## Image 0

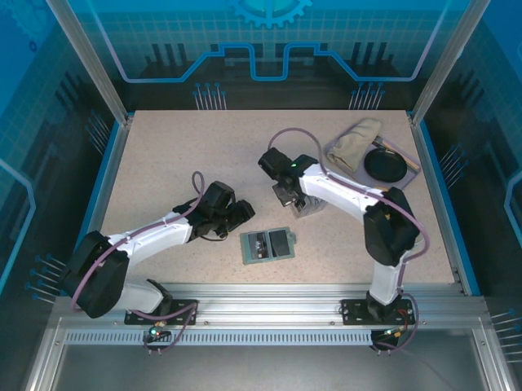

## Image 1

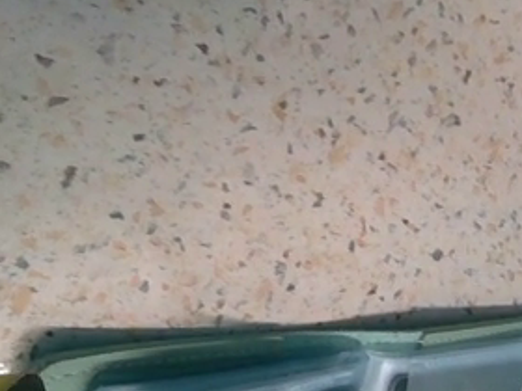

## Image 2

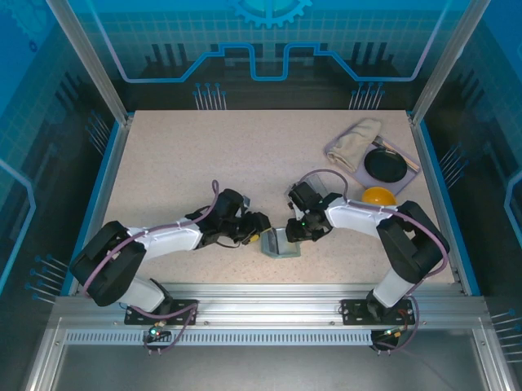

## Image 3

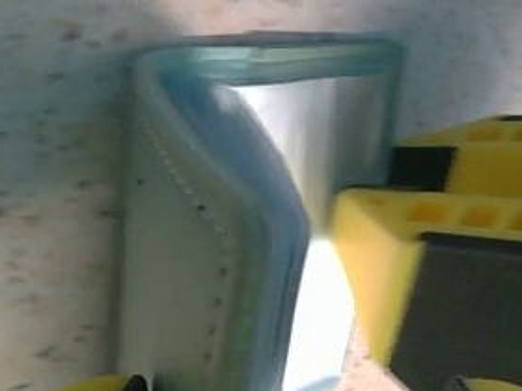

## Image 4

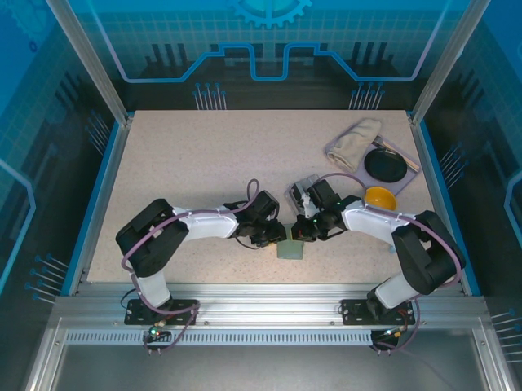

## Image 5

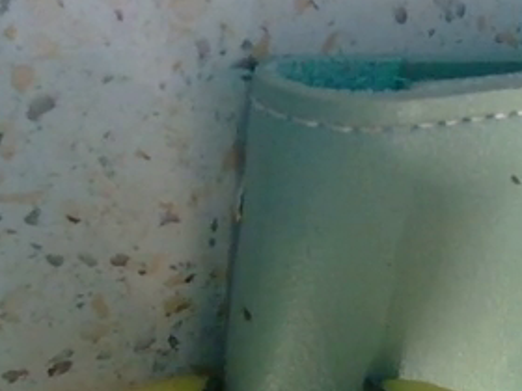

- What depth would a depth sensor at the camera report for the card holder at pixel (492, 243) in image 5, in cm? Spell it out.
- Eight centimetres
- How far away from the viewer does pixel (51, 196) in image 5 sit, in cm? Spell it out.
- Seven centimetres
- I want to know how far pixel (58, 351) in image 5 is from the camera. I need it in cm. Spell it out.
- Eight centimetres
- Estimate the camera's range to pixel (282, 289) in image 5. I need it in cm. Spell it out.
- Eight centimetres
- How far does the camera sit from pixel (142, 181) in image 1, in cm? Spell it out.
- Fourteen centimetres
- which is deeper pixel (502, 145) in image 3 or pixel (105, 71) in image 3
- Pixel (502, 145) in image 3
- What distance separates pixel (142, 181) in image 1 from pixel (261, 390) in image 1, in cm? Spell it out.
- Five centimetres
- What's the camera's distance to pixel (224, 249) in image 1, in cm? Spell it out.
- Sixteen centimetres
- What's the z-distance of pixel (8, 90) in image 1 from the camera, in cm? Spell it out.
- Thirteen centimetres
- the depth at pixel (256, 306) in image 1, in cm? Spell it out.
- Seventeen centimetres
